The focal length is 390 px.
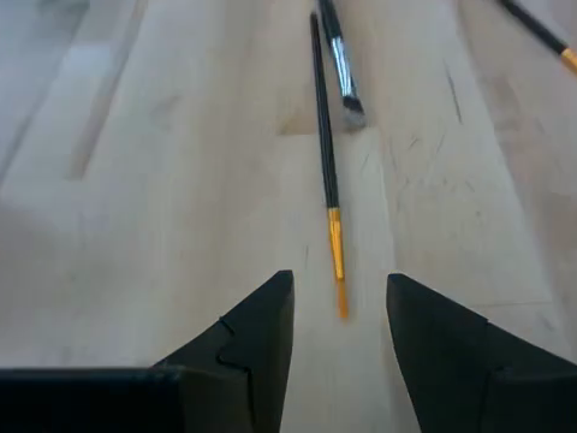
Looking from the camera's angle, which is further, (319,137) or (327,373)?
(319,137)

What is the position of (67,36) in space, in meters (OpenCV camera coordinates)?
(-0.133, -0.108, 0.239)

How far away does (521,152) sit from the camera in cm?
14.3

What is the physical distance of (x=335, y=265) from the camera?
0.131 metres

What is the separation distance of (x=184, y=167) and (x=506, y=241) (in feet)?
0.417

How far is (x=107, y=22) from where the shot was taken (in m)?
0.240

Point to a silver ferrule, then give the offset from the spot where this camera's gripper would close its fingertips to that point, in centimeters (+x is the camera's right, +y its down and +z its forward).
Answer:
(340, 72), offset (0.9, -8.6, 6.9)

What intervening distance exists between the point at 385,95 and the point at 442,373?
130 mm

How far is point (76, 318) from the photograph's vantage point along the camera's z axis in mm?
139

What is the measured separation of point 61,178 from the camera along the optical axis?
176 millimetres

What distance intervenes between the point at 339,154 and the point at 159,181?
3.00 inches

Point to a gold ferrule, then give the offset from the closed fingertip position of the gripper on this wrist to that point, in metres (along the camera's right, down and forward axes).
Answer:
(332,229), offset (0.001, -0.016, 0.030)

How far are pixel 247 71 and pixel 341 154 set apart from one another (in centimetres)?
7.3

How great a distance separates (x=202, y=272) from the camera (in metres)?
0.140

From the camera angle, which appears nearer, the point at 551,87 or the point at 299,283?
the point at 299,283

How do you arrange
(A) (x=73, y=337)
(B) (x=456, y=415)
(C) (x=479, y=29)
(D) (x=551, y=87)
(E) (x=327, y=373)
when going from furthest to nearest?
(C) (x=479, y=29)
(D) (x=551, y=87)
(A) (x=73, y=337)
(E) (x=327, y=373)
(B) (x=456, y=415)

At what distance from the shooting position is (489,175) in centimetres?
14.1

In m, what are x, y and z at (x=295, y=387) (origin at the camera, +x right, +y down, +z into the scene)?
(0.002, 0.051, 0.114)

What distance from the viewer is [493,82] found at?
164 millimetres
